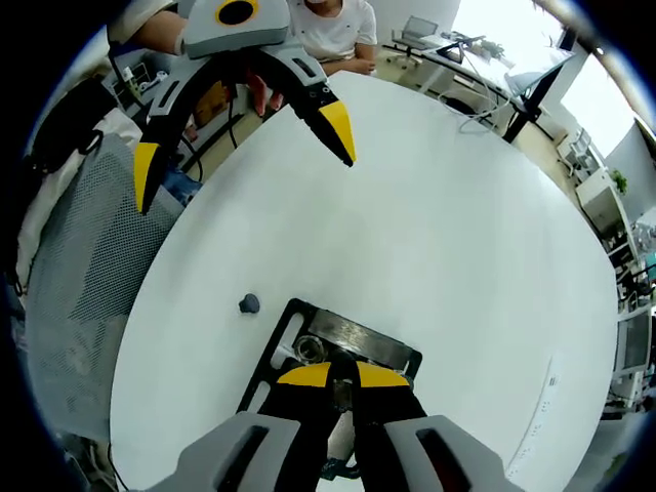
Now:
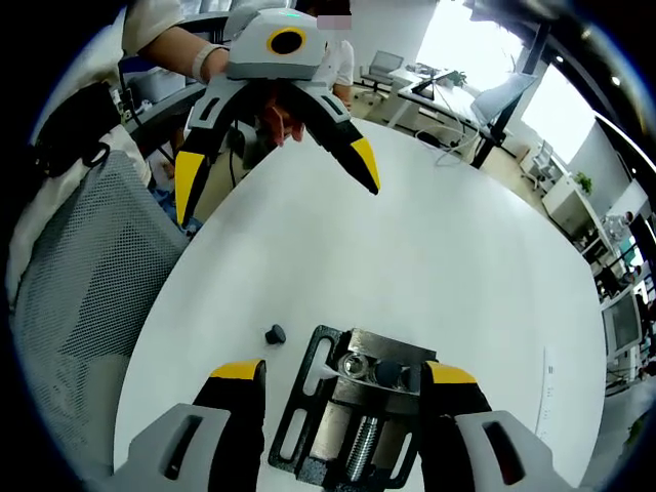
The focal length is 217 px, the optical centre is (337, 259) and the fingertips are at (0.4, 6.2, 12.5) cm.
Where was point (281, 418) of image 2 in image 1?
[245, 390]
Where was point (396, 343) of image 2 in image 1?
[367, 332]
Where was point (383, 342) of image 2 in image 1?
[353, 329]
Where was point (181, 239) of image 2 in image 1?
[177, 206]
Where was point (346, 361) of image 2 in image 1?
[302, 343]
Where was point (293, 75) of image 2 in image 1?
[257, 41]
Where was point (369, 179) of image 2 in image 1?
[341, 149]
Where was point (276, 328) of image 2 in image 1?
[249, 297]
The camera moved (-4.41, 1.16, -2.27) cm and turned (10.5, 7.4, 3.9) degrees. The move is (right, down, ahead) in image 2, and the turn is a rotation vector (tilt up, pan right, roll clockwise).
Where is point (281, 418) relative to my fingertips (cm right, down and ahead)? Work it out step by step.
In image 1: (245, 390)
Lens distortion: too large to triangulate
Depth ≈ 15.3 cm
Right of the camera ≈ -5.1 cm
Down from the camera ≈ 14.4 cm
Offset = (right, down, depth) - fingertips = (-5.1, 14.4, 15.3) - (0.4, 6.2, 12.5) = (-5.5, 8.2, 2.8) cm
Would the fingertips close on that exact spot? no
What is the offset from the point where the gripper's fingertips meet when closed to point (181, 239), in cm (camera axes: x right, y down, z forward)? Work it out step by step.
In image 1: (177, 206)
Lens distortion: too large to triangulate
Depth ≈ 22.5 cm
Right of the camera ≈ -19.9 cm
Down from the camera ≈ -2.6 cm
Offset = (right, down, depth) - fingertips = (-19.9, -2.6, 22.5) - (0.4, 6.2, 12.5) = (-20.3, -8.8, 10.0) cm
Would the fingertips close on that exact spot? no
